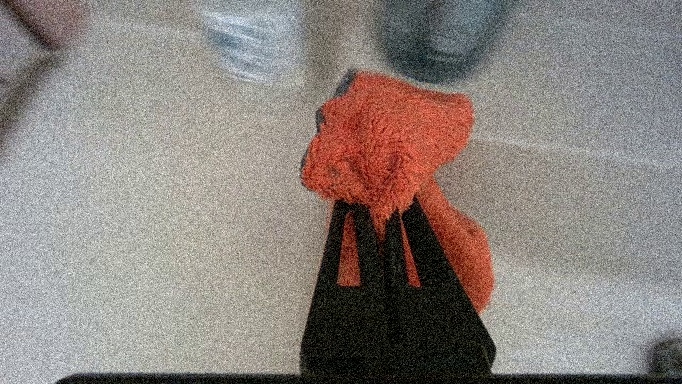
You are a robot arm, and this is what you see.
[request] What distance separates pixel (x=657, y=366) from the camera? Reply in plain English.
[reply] 24.6 cm.
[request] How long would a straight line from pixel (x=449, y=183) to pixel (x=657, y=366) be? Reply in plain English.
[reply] Looks like 19.6 cm.
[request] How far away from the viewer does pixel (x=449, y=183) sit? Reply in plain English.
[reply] That's 26.8 cm.
